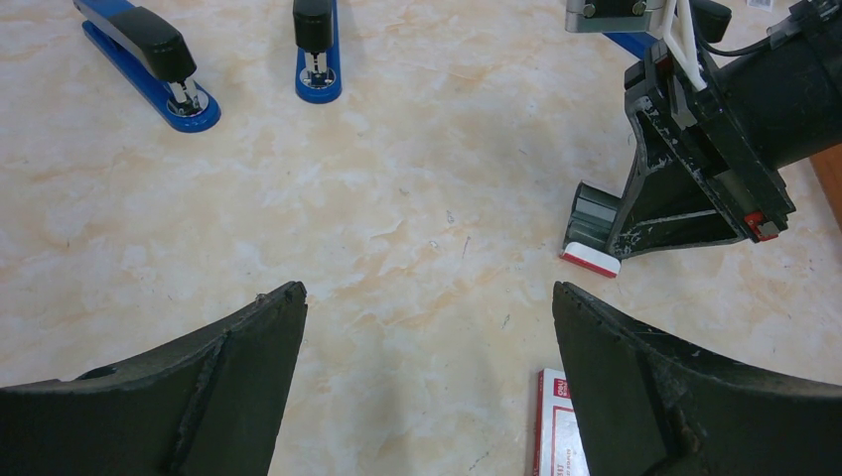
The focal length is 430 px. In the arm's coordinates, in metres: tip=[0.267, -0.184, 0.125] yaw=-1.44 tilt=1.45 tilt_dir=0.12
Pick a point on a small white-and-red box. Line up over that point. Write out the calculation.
Small white-and-red box: at (559, 453)
Going straight down, the gripper lands at: (403, 380)
Error right in the image: about 0.082 m
Error up in the image: about -0.037 m
Image right, in the arm's axes = (cos(yaw), sin(yaw)) = (cos(-1.44), sin(-1.44)) = (0.130, -0.991)
Image up, in the arm's axes = (-sin(yaw), cos(yaw)) = (0.991, 0.130)
Move = error right * image right + error up * image up = 0.082 * (0.130, -0.991) + (-0.037) * (0.991, 0.130) = (-0.026, -0.086) m
Target = tip + move = (0.267, -0.184) + (-0.026, -0.086) = (0.241, -0.270) m
Length of the move = sqrt((-0.026)^2 + (-0.086)^2) = 0.090 m
Lined up already (within 0.02 m)? 0.090 >= 0.02, so no
